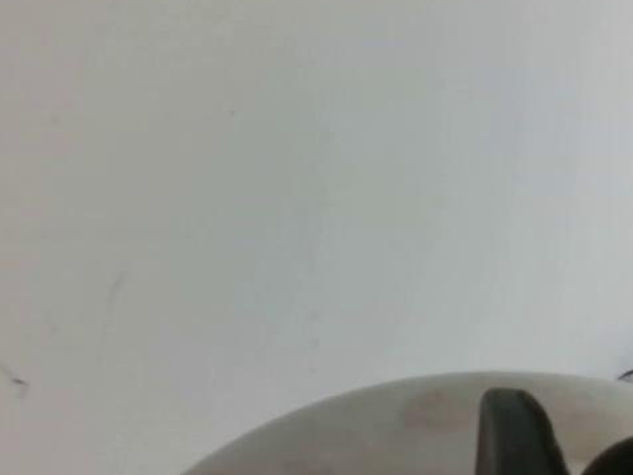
Between pixel 293,39 and pixel 518,368, which is further from where the shot was taken?
Answer:
Pixel 518,368
Estimate the distance from the camera to pixel 31,47. I need it in inches.
Answer:
12.7 inches
Taking depth into account, what's the distance between pixel 518,368 and pixel 293,39 in inches?
Answer:
18.7 inches
Pick the farther one: pixel 250,319 or pixel 196,24.
Answer:
Pixel 250,319
Between pixel 580,287 and pixel 87,250, which is nearer the lens?
Answer:
Pixel 87,250
